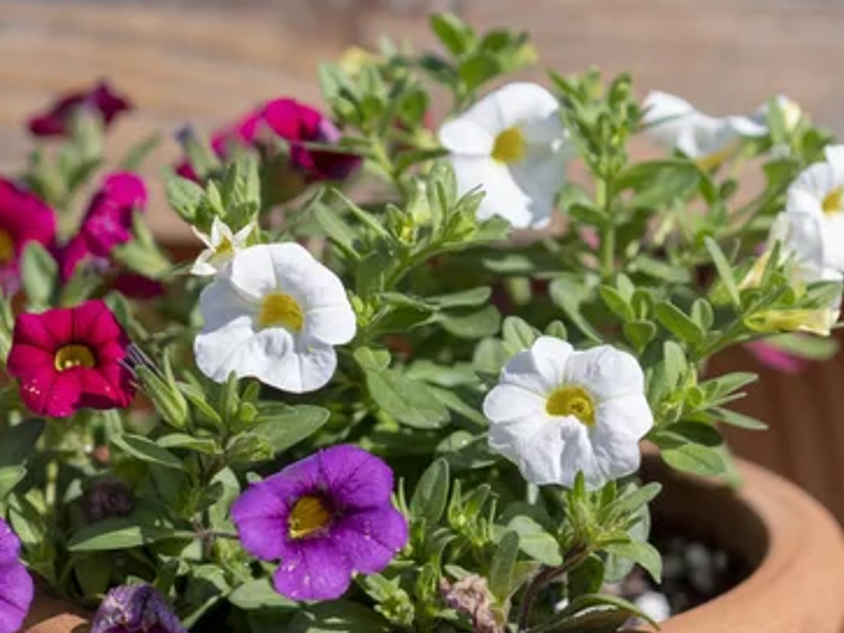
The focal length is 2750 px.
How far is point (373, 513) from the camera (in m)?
0.462
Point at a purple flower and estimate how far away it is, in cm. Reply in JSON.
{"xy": [324, 522], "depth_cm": 46.7}
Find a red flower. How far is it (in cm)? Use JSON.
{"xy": [287, 131], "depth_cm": 52.5}
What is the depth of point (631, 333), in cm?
50.2
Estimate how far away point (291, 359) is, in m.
0.467
